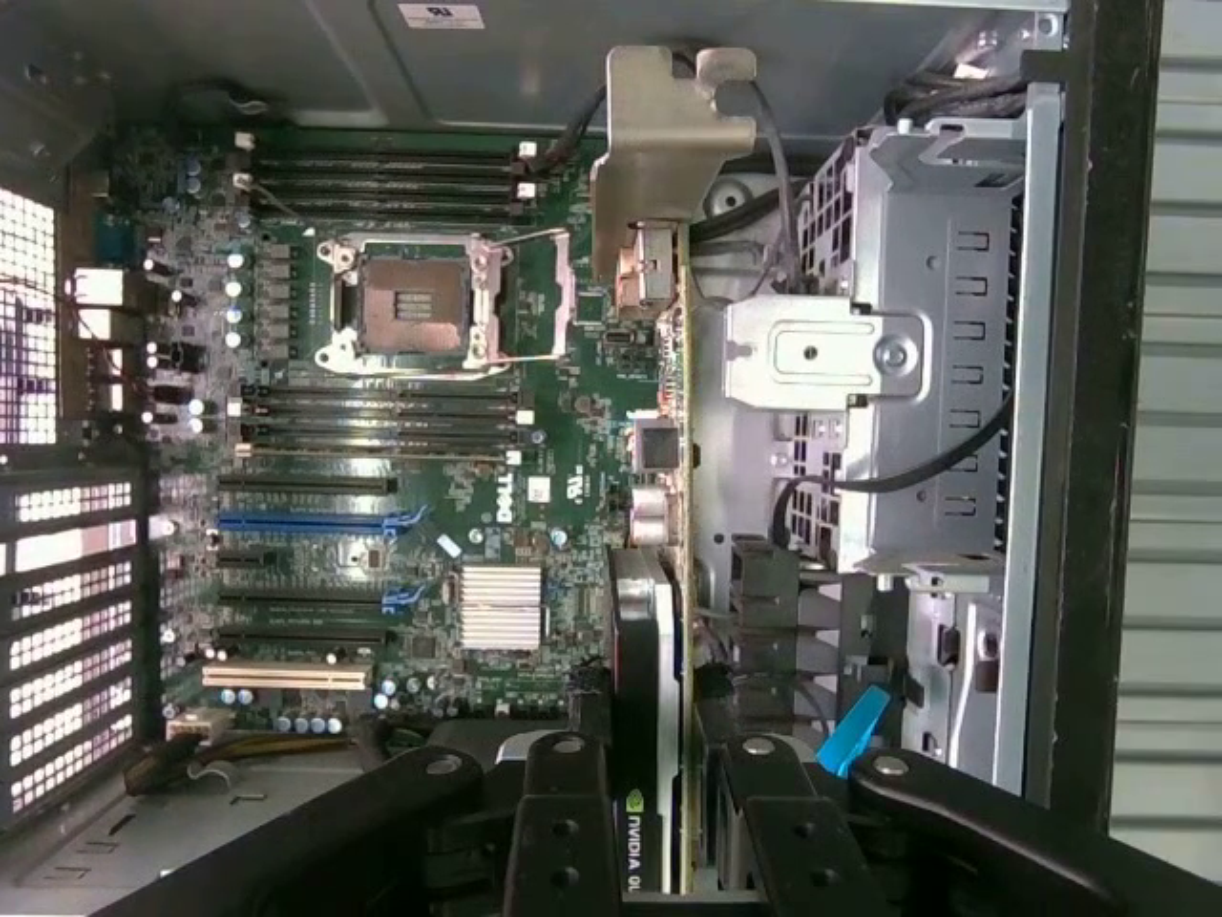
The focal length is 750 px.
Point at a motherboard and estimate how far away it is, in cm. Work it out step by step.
Pixel: (409, 421)
Edges: (388, 134), (396, 711)
Size in the image = sqrt((396 - 388)**2 + (711 - 134)**2) = 577 px
True size ~ 30.5 cm
Distance from the camera = focal length * true size / size in the image = 750 * 30.5 / 577 = 39.6 cm
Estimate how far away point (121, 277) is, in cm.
36.7
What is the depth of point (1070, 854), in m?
0.081
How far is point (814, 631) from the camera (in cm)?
33.6
